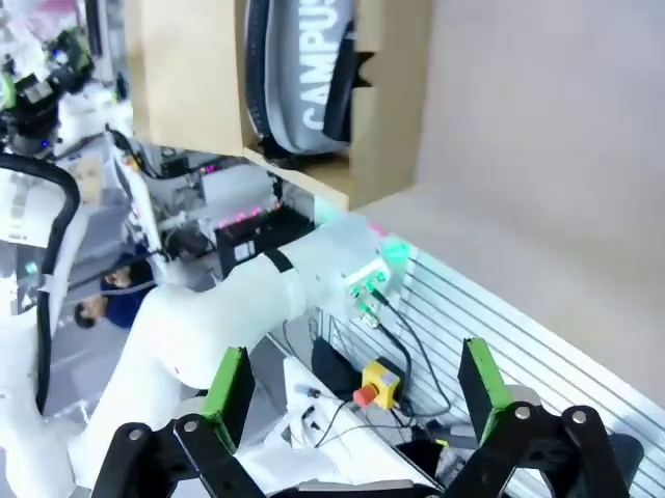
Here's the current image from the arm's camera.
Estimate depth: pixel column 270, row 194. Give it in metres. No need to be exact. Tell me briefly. It's 2.34 m away.
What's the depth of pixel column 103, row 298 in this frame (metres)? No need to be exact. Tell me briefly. Approximately 2.24 m.
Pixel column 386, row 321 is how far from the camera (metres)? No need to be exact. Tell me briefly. Around 0.70 m.
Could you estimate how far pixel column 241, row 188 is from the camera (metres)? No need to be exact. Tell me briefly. 2.23 m or so.
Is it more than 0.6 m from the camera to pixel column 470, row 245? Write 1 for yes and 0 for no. 0
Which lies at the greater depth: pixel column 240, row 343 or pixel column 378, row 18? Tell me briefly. Pixel column 240, row 343, it's more distant.
